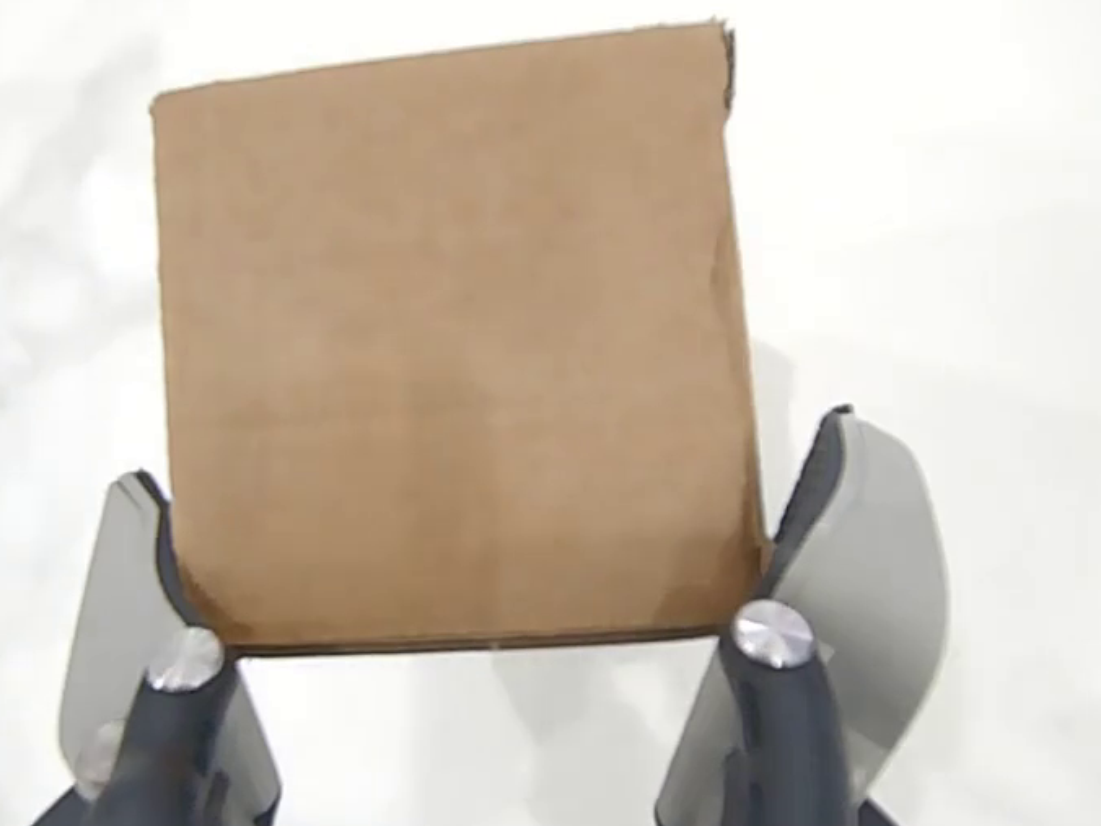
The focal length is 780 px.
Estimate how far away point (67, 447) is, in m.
0.314
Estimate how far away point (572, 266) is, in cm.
10.1
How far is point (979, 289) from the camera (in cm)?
20.8
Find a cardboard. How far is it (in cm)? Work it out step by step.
Pixel: (451, 297)
Edges: (438, 56), (475, 643)
Size in the image = √((475 - 438)² + (643 - 56)²) = 588 px
True size ≈ 7.8 cm
Distance = focal length × true size / size in the image = 780 × 7.8 / 588 = 10.3 cm
